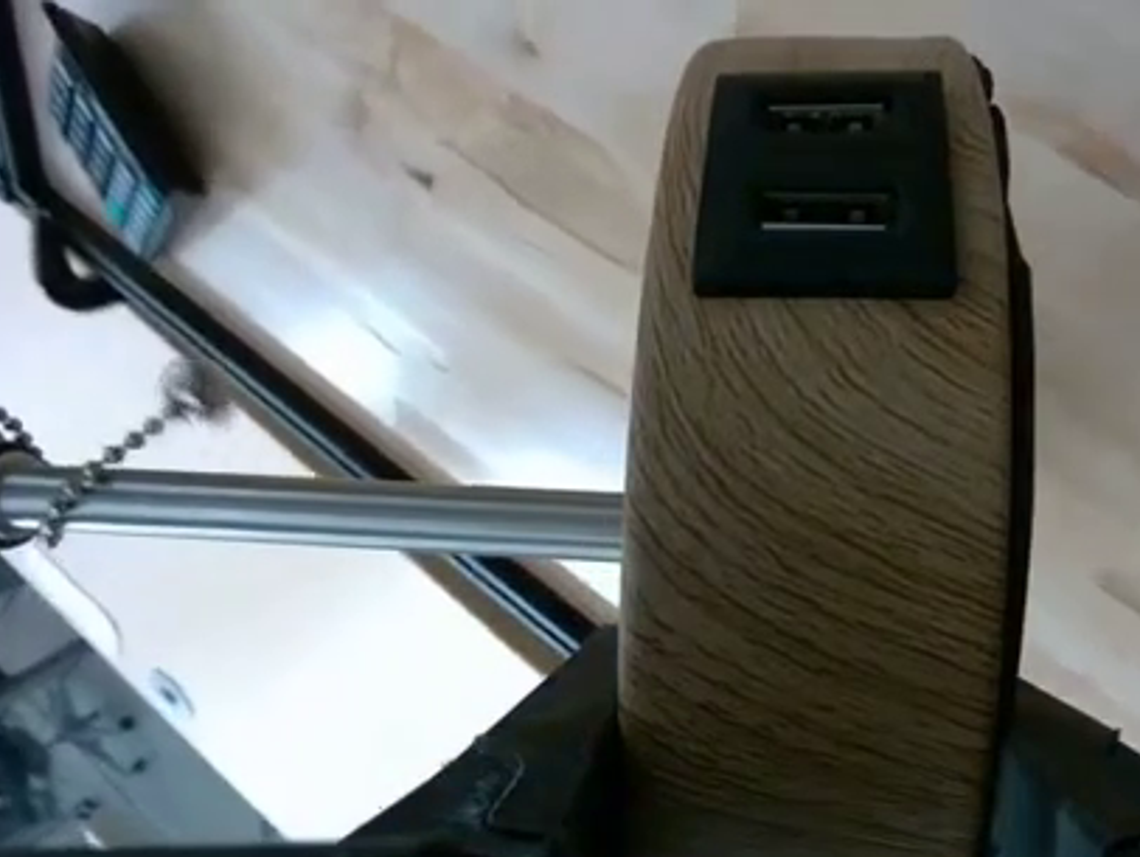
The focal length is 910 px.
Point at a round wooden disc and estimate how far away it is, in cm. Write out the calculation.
Location: (821, 507)
Edge pixels: (624, 525), (1029, 525)
Size in the image = 1029 - 624 = 405 px
Real size ≈ 3.4 cm
Depth = focal length × real size / size in the image = 910 × 3.4 / 405 = 7.6 cm
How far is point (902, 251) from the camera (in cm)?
7.9
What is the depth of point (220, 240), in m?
0.60
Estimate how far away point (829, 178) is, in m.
0.08
